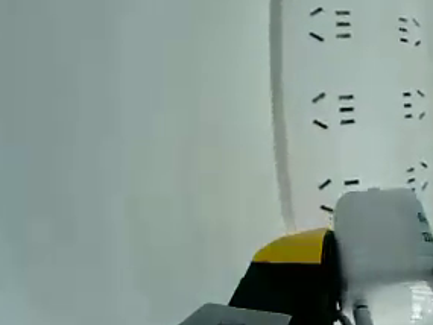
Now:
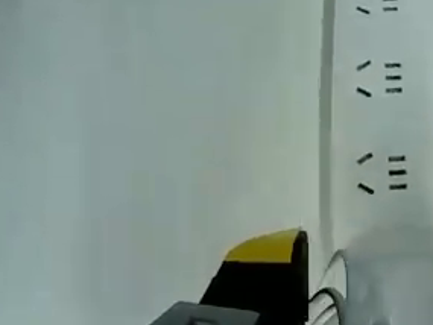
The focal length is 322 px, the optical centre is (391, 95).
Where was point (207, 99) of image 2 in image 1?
[163, 48]
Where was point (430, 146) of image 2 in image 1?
[374, 85]
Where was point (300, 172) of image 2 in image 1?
[256, 112]
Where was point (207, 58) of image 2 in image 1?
[160, 5]
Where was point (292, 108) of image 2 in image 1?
[246, 51]
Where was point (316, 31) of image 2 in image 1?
out of view
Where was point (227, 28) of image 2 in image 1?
out of view
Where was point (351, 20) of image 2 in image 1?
out of view
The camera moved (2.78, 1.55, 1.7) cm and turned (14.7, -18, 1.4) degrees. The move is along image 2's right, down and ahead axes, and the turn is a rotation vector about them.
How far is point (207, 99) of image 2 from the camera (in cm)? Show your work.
Match in image 1: (163, 48)
Lens distortion: too large to triangulate
Estimated depth ≈ 15.6 cm
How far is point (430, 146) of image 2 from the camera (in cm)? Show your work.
Match in image 1: (374, 85)
Lens distortion: small
With the camera's turn undone = (374, 85) rotated by (-14.7, 18, -1.4) degrees = (479, 170)
Parallax in x = 479 − 430 = 49 px
Pixels from centre = 479 − 391 = 88 px
Depth = (focal length × move right − pixels from centre × move ahead) ÷ parallax = (322 × 2.78 − 88 × 1.7) ÷ 49 = (895.16 − 149.6) ÷ 49 = 745.56 ÷ 49 = 15.2 cm
